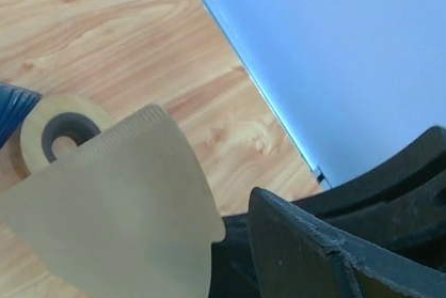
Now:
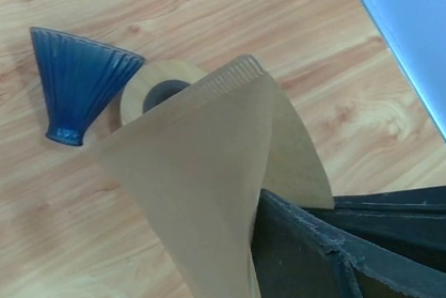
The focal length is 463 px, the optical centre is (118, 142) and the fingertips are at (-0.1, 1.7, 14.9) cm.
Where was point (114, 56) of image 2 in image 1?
[13, 93]
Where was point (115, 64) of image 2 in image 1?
[14, 101]
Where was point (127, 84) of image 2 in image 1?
[26, 119]
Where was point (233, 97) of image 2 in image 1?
[145, 136]
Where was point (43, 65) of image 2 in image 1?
out of view
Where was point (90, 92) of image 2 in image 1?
out of view
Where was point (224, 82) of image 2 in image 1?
[137, 126]
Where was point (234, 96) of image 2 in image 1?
[146, 136]
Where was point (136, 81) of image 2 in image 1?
[34, 115]
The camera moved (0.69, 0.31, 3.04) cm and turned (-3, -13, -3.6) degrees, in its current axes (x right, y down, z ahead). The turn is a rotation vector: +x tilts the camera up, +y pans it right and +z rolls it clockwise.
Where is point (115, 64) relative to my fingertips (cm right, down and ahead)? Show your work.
Same point in image 1: (14, 101)
Lens distortion: small, but the point shifts too little to triangulate reliably
Depth by eye ≈ 35.3 cm
Right of the camera = (x - centre x) * depth / focal length = (115 - 118) * 35.3 / 463 = -0.2 cm
Down from the camera = (y - centre y) * depth / focal length = (64 - 142) * 35.3 / 463 = -5.9 cm
Offset = (right, down, depth) - fingertips = (-0.2, -5.9, 35.3) - (-0.1, 1.7, 14.9) = (-0.1, -7.6, 20.4) cm
Between the fingers? no
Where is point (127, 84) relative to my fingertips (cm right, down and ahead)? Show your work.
Same point in image 1: (26, 119)
Lens distortion: small
Corrected for the turn = (26, 119) rotated by (3, 13, 3.6) degrees = (134, 93)
Disparity in y = 93 - 84 = 9 px, too small to triangulate
Depth by eye ≈ 38.7 cm
Right of the camera = (x - centre x) * depth / focal length = (127 - 118) * 38.7 / 463 = 0.8 cm
Down from the camera = (y - centre y) * depth / focal length = (84 - 142) * 38.7 / 463 = -4.8 cm
Offset = (right, down, depth) - fingertips = (0.8, -4.8, 38.7) - (-0.1, 1.7, 14.9) = (0.9, -6.5, 23.8) cm
Between the fingers? no
